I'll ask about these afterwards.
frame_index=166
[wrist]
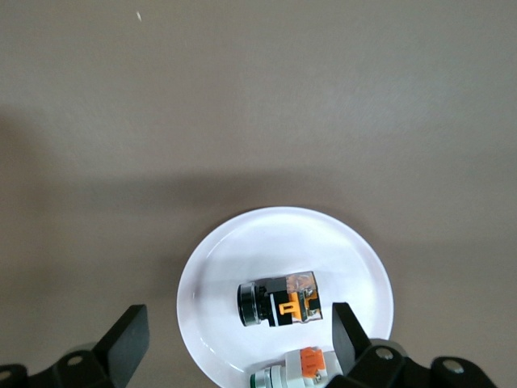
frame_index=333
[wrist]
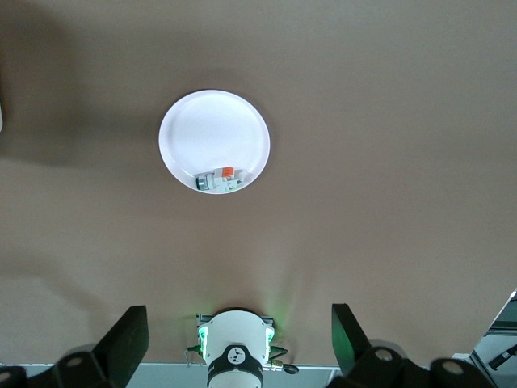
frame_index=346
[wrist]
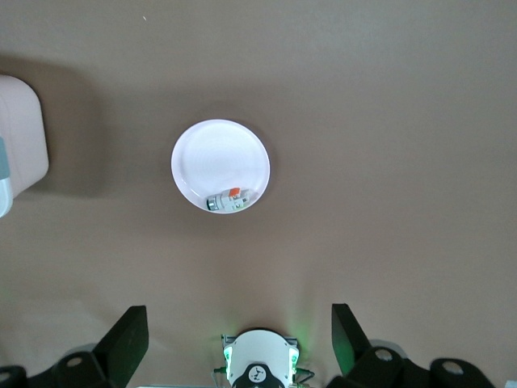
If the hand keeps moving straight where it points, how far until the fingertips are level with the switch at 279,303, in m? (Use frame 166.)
~0.08m

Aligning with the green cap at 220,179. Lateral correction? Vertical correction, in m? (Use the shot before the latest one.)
0.05m to the left, 0.04m up

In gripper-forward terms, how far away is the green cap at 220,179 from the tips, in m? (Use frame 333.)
~0.38m

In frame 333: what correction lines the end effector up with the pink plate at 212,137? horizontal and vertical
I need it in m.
0.07m to the left, 0.11m up

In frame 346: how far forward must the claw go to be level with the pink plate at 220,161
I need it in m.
~0.44m

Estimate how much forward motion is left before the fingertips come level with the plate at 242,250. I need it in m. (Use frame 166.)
~0.11m

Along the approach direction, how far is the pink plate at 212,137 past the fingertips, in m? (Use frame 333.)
~0.38m

